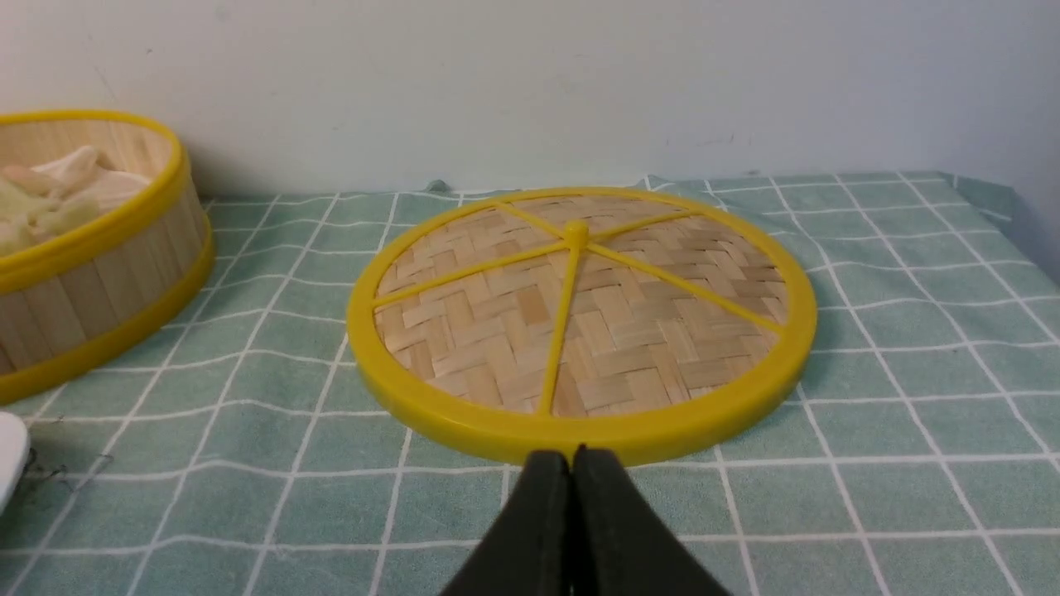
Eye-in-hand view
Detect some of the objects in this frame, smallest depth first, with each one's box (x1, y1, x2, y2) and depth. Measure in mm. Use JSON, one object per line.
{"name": "white plastic object", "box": [0, 412, 29, 512], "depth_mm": 329}
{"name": "yellow bamboo steamer basket", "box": [348, 188, 817, 464], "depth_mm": 376}
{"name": "yellow bamboo steamer basket", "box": [0, 111, 214, 404], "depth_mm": 396}

